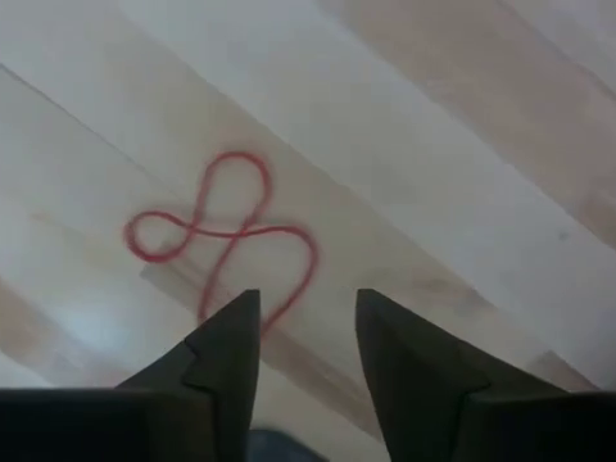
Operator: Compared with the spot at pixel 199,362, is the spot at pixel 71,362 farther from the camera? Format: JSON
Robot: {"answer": true}
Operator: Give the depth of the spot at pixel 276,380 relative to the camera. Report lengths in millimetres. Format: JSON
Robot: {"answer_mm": 201}
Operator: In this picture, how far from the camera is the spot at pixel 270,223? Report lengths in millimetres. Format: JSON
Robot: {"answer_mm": 173}
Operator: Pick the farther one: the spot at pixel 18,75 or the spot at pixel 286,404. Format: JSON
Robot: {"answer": "spot at pixel 286,404"}
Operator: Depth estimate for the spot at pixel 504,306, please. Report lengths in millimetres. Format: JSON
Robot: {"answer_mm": 180}
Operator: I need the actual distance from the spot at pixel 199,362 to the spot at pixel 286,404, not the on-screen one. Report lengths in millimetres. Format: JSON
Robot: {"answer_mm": 156}
